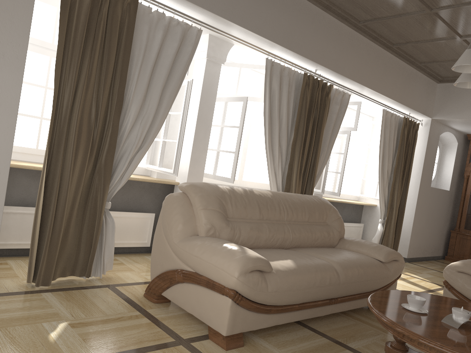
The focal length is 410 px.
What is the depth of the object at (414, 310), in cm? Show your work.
Edge pixels: (401, 305), (428, 312)
Physical size ≈ 16.5 cm
Size in pixels = √((428 − 401)² + (312 − 305)²) = 28 px
Distance = focal length × physical size / size in pixels = 410 × 16.5 / 28 = 241.6 cm
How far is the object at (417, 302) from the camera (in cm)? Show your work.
Edge pixels: (407, 296), (425, 302)
Physical size ≈ 11.6 cm
Size in pixels = √((425 − 407)² + (302 − 296)²) = 19 px
Distance = focal length × physical size / size in pixels = 410 × 11.6 / 19 = 250.3 cm
